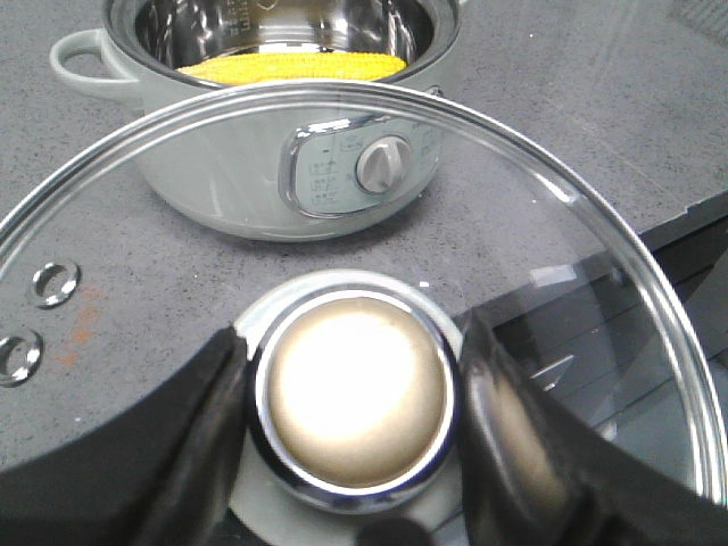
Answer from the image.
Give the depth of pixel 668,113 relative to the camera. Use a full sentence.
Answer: Pixel 668,113 appears at a camera distance of 55.9 cm.
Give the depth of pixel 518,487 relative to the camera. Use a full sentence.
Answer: Pixel 518,487 appears at a camera distance of 8.6 cm.
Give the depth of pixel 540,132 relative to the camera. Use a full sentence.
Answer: Pixel 540,132 appears at a camera distance of 52.6 cm.
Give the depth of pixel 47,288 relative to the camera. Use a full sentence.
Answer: Pixel 47,288 appears at a camera distance of 37.5 cm.
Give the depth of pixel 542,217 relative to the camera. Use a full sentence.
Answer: Pixel 542,217 appears at a camera distance of 44.9 cm.
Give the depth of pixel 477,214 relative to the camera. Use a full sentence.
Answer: Pixel 477,214 appears at a camera distance of 44.7 cm.
